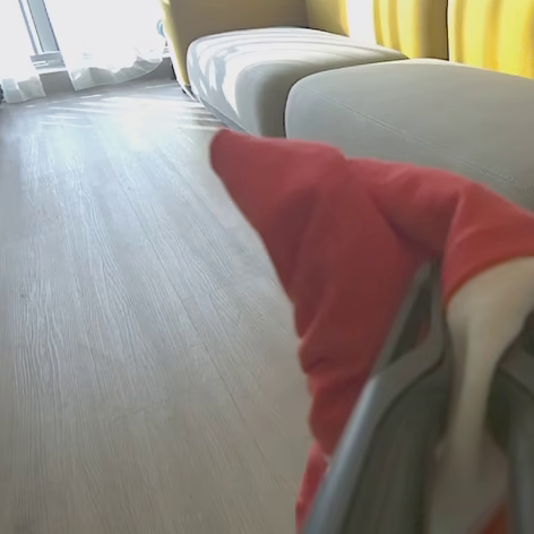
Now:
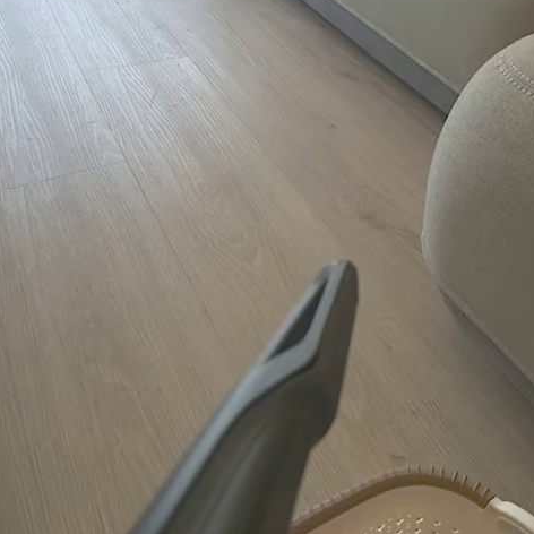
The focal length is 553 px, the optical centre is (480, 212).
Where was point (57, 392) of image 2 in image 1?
out of view
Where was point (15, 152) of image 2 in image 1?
[135, 380]
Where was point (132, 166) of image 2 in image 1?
[225, 382]
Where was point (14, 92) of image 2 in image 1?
[130, 326]
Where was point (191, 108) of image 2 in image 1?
[268, 322]
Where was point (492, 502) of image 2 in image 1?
out of view
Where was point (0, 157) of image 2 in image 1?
[124, 386]
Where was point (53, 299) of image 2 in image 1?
[173, 506]
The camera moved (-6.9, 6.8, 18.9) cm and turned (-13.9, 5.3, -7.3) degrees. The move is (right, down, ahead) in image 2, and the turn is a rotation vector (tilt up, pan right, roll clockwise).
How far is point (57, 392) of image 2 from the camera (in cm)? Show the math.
In image 1: out of view, so can't triangulate
Depth by eye ~ 52.6 cm
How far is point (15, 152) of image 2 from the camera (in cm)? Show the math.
In image 1: (135, 380)
Lens distortion: too large to triangulate
Depth by eye ~ 78.9 cm
